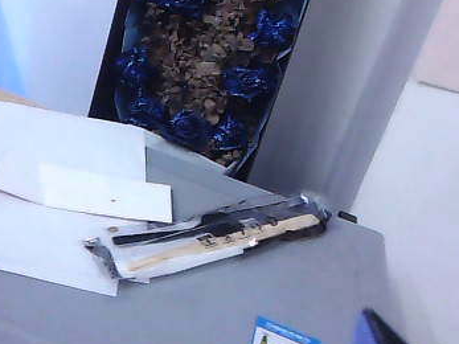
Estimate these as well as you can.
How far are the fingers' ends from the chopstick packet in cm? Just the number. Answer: 38.1
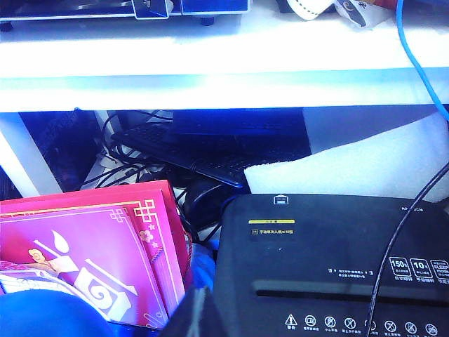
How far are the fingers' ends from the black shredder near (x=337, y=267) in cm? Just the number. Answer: 36.5
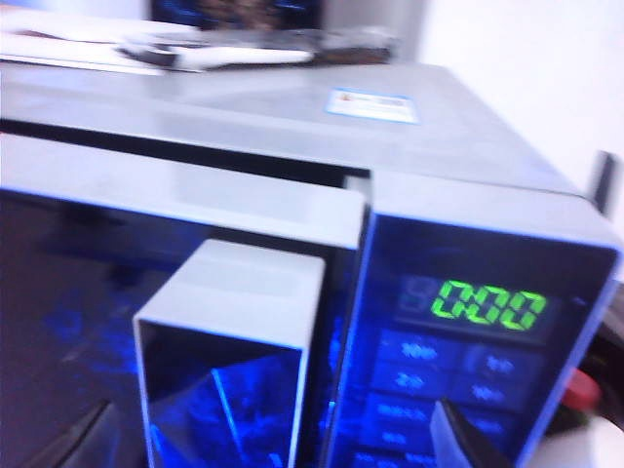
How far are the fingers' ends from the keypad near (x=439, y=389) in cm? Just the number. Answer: 8.9
